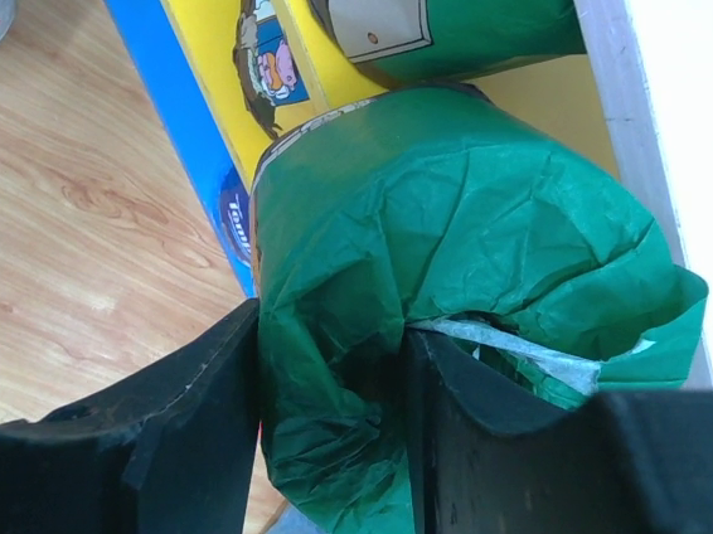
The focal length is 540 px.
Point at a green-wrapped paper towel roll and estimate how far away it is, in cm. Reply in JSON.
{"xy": [442, 223], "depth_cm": 11.7}
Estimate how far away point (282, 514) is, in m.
0.514
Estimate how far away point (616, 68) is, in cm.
11.6
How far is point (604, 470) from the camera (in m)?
0.033
